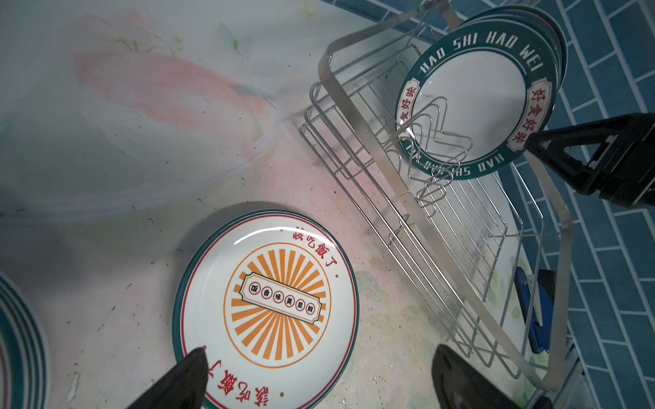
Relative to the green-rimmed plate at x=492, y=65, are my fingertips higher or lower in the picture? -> The fingertips are lower in the picture.
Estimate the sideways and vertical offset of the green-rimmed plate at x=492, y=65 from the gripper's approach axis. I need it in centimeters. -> You'd move 22.4 cm to the right and 12.4 cm up.
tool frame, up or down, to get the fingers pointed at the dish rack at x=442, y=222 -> For pointing at the dish rack at x=442, y=222, the required vertical shift in the end effector's frame is down.
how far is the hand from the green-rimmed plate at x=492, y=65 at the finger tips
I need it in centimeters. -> 37.9 cm in a straight line.
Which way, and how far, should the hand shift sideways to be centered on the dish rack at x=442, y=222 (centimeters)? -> Best guess: 22.2 cm to the right.
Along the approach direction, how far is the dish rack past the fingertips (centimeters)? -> 29.7 cm in the pointing direction.
